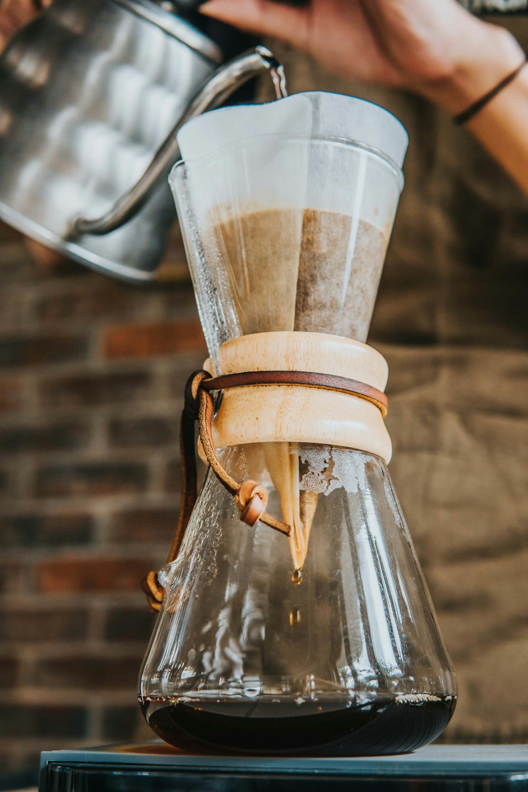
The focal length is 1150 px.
What is the true length of the chemex coffee maker at (291,454), not its size in pixels?
[A] 124.4 centimeters [B] 71.3 centimeters [C] 23.4 centimeters [D] 40.9 centimeters
=> [C]
